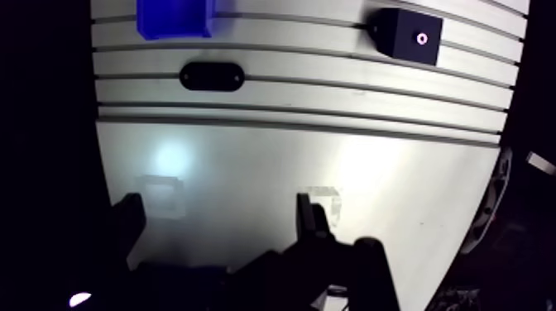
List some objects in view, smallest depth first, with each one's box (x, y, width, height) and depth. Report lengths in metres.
black box: [367, 8, 76, 57]; 0.390 m
black oval plate: [180, 62, 65, 30]; 0.473 m

